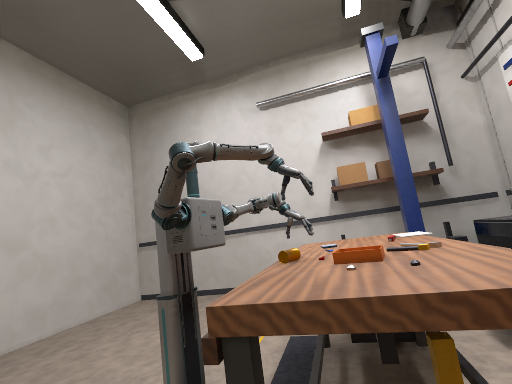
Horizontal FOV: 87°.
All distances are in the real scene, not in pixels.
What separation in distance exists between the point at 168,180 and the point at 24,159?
4.067 meters

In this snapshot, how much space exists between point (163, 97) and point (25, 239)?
361.2 cm

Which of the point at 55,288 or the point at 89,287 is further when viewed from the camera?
the point at 89,287

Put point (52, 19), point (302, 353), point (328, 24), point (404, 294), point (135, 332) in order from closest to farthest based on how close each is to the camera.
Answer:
point (404, 294) → point (302, 353) → point (135, 332) → point (52, 19) → point (328, 24)

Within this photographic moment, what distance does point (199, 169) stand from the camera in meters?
5.332

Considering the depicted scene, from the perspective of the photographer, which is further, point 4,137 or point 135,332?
point 4,137

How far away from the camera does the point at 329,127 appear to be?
183.90 inches

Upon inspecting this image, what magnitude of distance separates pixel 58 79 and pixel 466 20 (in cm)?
626.6

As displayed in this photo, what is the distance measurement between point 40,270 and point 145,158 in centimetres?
277.6

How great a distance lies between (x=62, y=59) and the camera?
433.5cm

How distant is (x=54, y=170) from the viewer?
4.178 metres

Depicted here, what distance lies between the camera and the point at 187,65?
490.2 centimetres

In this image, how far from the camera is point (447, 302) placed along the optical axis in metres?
0.501

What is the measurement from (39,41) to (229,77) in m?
3.002

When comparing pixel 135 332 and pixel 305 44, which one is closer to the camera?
pixel 135 332

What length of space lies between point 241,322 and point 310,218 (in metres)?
4.107

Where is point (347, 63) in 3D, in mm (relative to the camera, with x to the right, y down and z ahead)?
(1602, -2250, 4699)

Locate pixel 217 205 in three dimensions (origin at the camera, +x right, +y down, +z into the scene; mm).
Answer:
(-198, 69, 1380)

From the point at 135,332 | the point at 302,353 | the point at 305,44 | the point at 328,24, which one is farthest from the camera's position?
the point at 305,44

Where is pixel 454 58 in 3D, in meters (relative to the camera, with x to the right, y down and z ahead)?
(3.119, -2.098, 4.216)

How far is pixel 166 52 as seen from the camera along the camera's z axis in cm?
449.9

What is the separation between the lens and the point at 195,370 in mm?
1286

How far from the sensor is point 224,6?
3.760 m
